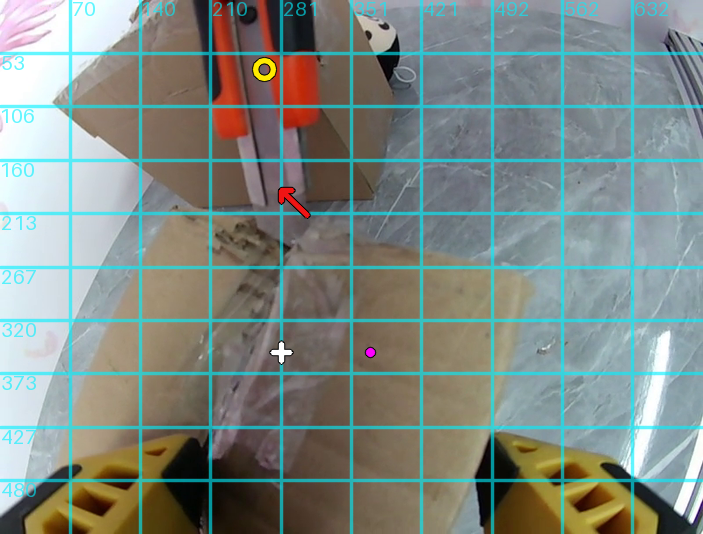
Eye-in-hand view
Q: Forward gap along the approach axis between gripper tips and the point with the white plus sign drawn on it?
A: 1.5 centimetres
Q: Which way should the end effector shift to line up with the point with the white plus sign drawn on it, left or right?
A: left
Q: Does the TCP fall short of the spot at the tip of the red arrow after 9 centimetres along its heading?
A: no
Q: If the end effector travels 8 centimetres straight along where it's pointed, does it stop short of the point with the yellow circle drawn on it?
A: no
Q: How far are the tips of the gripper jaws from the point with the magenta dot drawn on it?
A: 3.1 centimetres
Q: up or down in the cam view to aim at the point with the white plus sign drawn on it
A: up
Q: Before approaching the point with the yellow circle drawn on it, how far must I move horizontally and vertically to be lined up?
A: 2.3 centimetres left / 9.3 centimetres up
